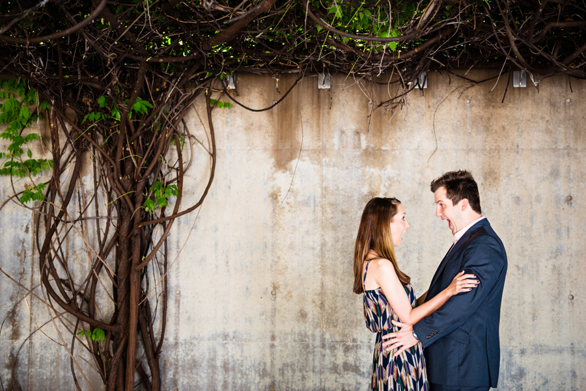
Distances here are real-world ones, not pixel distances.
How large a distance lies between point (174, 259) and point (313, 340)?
1365 millimetres

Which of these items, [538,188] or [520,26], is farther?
[538,188]

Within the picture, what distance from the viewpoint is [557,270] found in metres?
3.12

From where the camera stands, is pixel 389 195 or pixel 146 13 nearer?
pixel 146 13

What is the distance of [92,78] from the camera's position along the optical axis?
2879mm

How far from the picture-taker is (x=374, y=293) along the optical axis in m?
2.02

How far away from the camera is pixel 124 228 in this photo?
3.04m

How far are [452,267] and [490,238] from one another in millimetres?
245

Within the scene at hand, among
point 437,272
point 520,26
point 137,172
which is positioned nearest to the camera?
point 437,272

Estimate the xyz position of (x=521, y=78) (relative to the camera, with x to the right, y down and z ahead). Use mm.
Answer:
(1895, -973, 3168)

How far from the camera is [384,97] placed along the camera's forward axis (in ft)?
10.7

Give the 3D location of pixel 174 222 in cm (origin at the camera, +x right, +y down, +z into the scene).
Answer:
(-101, 23, 327)

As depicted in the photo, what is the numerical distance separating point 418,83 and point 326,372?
98.3 inches

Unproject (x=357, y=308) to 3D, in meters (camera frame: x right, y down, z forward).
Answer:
(0.54, 0.95, 3.19)

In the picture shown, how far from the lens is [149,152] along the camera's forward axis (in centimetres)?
314

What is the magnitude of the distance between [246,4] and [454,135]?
1.96m

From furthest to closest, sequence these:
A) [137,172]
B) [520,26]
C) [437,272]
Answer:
[137,172] > [520,26] > [437,272]

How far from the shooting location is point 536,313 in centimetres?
312

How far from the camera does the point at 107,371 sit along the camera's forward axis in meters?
3.09

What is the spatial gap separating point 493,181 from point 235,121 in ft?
7.31

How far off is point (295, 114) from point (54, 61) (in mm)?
1929

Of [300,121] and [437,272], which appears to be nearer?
[437,272]

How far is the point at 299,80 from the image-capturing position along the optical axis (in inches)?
127
